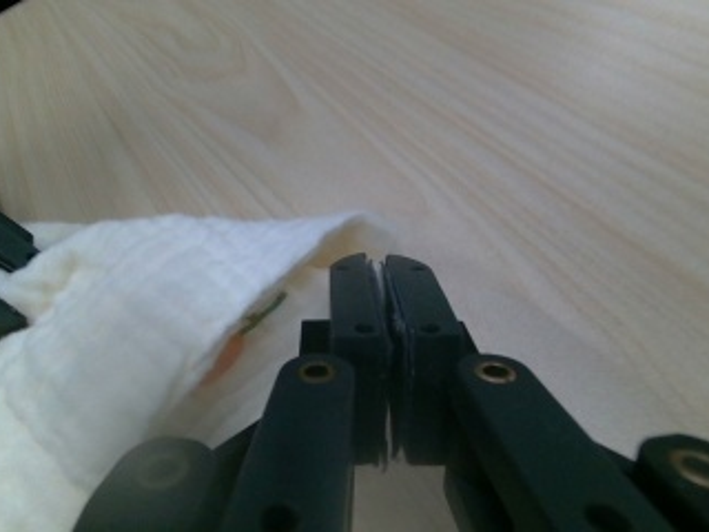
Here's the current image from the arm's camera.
Q: camera to point <335, 395> distance pls
(Unit: cm)
A: 6.5 cm
Q: depth check: point <601, 202> vs point <694, 391>, which is farther
A: point <601, 202>
Q: Calculate the distance from point <694, 54> to point <488, 191>. (Unit: cm)
A: 8.2 cm
Q: Could you figure out which of point <91, 213> and point <579, 129> is farther away?
A: point <91, 213>
Q: Now find how far point <91, 213> is from point <579, 129>. (Unit: cm)
A: 17.4 cm
